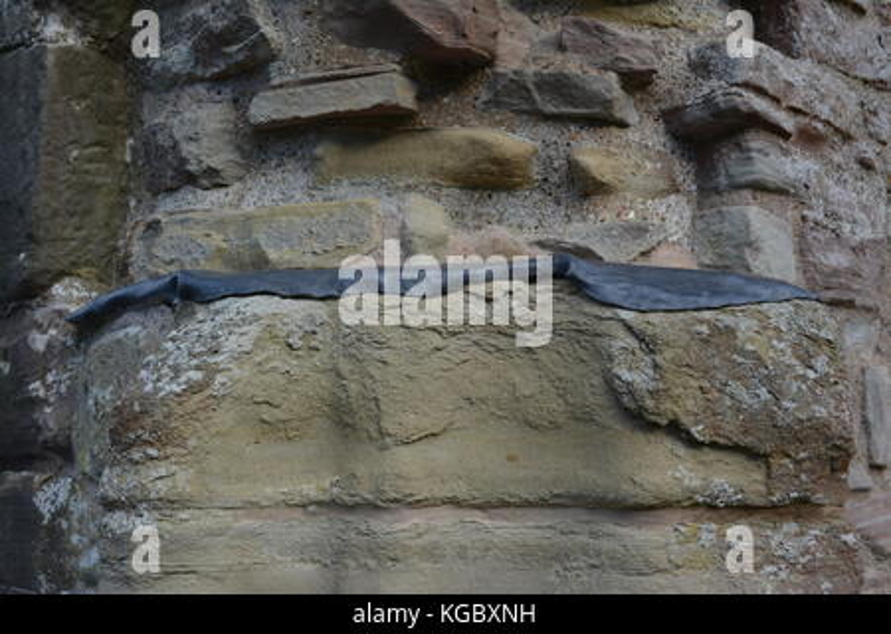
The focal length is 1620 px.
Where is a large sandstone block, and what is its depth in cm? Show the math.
Position in the image: (462, 411)
Opposite edges: (88, 411), (842, 411)
Span in the image = 842 - 88 = 754 px
Physical span ~ 82.0 cm
Depth = focal length * physical span / span in the image = 1620 * 82.0 / 754 = 176.2 cm
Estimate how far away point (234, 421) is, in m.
1.756
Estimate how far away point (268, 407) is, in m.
1.762
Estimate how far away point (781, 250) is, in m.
2.093
